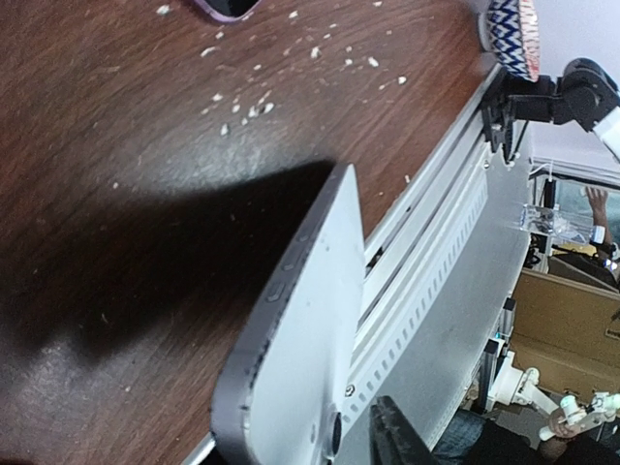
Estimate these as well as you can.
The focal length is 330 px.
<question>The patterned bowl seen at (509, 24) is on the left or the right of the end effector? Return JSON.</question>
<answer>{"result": "right"}</answer>
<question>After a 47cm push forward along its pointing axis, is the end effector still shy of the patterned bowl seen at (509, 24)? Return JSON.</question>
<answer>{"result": false}</answer>
